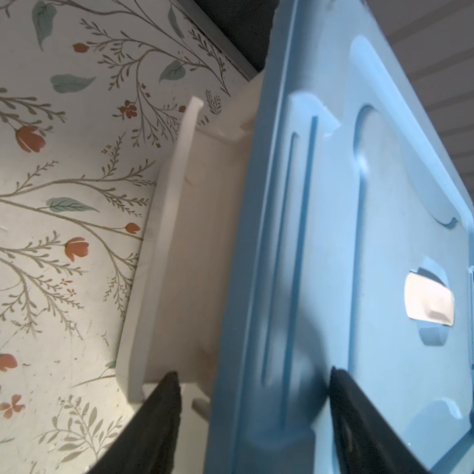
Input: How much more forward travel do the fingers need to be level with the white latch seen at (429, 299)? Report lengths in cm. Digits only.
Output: 8.8
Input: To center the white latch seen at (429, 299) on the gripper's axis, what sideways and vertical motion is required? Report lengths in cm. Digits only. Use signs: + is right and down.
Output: (12.4, 3.9)
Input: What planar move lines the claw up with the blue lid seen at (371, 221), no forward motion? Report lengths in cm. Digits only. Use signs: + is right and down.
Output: (5.8, -3.1)
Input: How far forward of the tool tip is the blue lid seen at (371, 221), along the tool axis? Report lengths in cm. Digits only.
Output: 5.9
